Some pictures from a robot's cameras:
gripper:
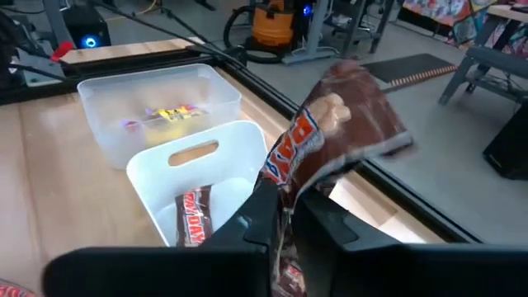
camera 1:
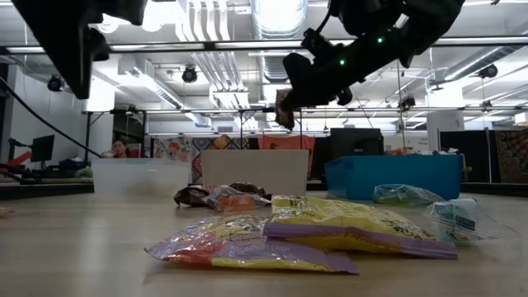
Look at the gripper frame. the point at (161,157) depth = 25 cm
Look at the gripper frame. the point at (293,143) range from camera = 10 cm
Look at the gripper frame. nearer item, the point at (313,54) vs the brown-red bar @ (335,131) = the brown-red bar @ (335,131)
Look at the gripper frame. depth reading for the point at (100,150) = 35 cm
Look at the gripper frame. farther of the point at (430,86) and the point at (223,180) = the point at (430,86)
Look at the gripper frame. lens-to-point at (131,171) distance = 22 cm
